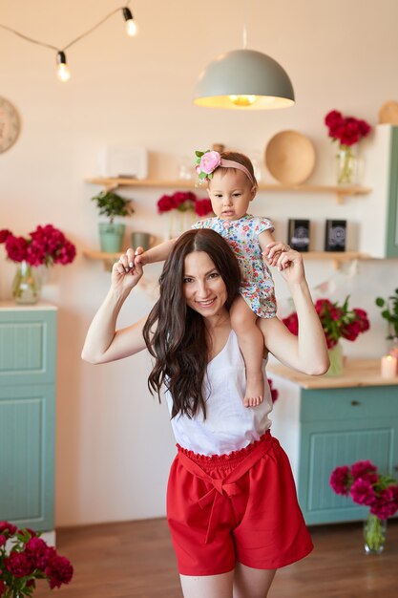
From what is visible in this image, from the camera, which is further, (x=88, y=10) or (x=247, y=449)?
(x=88, y=10)

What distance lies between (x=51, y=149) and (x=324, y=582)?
94.2 inches

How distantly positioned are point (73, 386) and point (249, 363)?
208cm

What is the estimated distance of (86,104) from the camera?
4.02 metres

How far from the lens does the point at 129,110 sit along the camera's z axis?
4.09 meters

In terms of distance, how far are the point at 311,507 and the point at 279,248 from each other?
225 centimetres

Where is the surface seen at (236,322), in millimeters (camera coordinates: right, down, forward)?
(102, 64, 2234)

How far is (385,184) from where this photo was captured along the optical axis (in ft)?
14.1

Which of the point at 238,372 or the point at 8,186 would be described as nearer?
the point at 238,372

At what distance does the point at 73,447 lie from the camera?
13.8 feet

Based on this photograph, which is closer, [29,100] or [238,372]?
[238,372]

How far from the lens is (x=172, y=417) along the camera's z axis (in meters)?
2.21

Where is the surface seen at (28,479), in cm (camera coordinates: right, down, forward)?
(-80, 84, 384)

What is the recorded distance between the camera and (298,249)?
437cm

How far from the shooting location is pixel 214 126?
4.23 meters

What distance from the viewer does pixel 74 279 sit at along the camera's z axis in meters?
4.11

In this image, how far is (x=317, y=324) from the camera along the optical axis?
2123 mm

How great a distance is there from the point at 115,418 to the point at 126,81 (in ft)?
5.61

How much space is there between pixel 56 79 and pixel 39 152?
0.36 m

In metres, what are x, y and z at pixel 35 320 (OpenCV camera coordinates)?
(-0.75, 0.10, 3.76)

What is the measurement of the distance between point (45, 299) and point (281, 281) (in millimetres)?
1264
